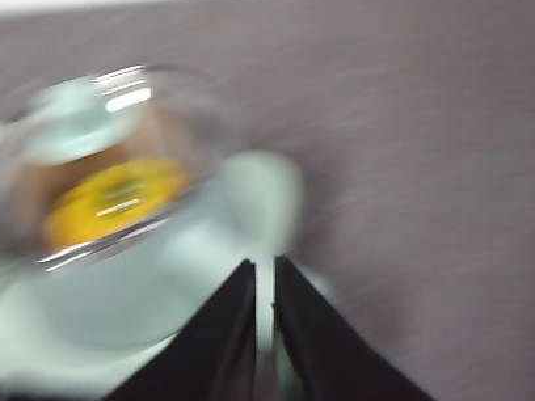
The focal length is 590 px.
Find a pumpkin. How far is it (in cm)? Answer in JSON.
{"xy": [110, 198], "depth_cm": 37.3}
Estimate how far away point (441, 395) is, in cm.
34.4
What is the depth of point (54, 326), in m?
0.346
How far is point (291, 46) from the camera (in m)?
0.659
